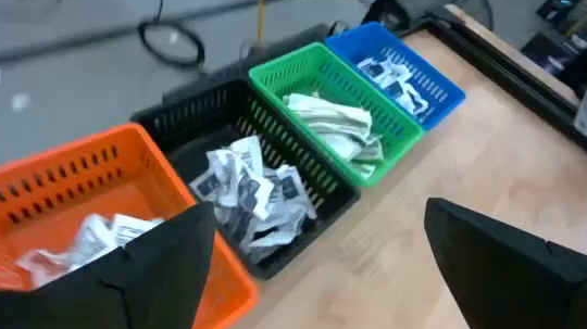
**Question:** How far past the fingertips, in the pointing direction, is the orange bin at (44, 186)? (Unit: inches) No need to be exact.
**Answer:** ~4 in

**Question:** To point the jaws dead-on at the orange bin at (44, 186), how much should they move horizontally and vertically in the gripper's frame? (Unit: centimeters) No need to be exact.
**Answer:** Left: 17 cm, down: 4 cm

